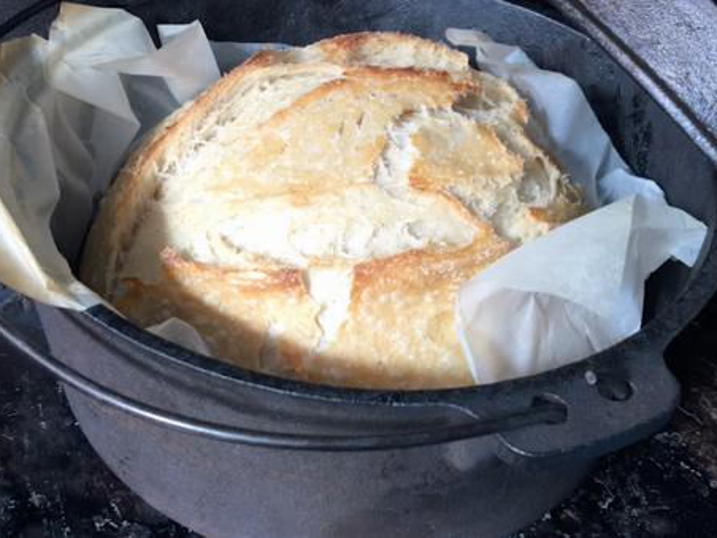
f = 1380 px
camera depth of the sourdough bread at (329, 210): 56.8 cm
